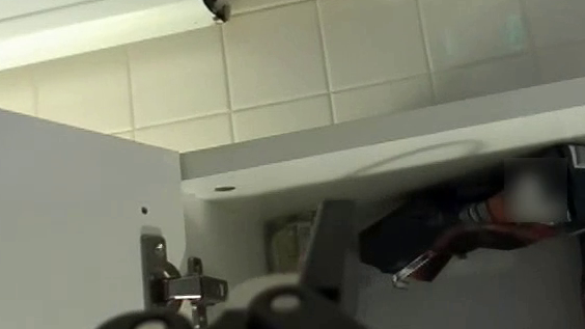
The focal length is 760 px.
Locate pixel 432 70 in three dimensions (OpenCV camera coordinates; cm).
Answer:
(14.9, -10.1, 79.8)

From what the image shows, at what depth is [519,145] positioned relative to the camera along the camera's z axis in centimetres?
55.1

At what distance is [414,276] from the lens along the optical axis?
2.320ft

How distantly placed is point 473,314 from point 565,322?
87mm

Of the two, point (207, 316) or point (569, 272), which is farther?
point (569, 272)

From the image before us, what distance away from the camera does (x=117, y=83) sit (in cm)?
88.3

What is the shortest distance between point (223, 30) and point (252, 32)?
1.30 inches

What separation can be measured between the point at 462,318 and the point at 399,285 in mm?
68

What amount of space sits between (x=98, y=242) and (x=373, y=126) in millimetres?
182

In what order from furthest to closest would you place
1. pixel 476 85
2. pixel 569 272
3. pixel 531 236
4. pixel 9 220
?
pixel 476 85 → pixel 569 272 → pixel 531 236 → pixel 9 220

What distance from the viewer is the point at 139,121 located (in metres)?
0.870

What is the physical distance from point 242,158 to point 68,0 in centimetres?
36.1

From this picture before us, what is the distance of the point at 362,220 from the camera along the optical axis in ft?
2.372

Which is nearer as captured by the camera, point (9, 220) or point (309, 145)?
point (9, 220)

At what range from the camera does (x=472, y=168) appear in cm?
60.7

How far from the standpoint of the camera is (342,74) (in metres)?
0.823

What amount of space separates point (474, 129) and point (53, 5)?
1.583ft

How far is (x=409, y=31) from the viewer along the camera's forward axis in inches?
31.95

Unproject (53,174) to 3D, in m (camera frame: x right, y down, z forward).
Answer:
(-0.126, 0.005, 0.441)

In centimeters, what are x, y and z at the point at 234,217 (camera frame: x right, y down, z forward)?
(-4.5, 4.3, 64.1)

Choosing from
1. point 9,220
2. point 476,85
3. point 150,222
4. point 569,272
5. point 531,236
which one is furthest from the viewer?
point 476,85

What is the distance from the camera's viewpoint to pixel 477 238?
64.8 centimetres
